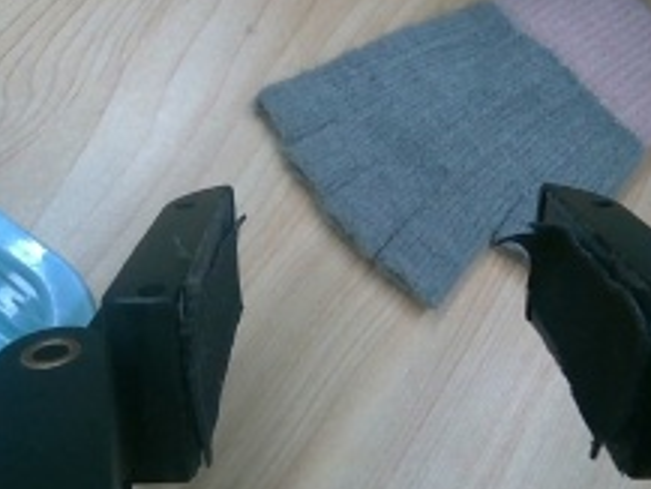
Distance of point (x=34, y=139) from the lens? around 20.8 centimeters
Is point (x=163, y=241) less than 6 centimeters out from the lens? no
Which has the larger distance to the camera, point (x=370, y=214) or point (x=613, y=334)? point (x=370, y=214)
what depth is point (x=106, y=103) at around 21.7 centimeters
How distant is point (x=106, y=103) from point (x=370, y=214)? around 9.5 centimeters
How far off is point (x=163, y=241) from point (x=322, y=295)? around 11.4 centimeters
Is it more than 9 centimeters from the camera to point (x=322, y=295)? yes
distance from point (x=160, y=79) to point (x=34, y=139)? around 4.6 centimeters
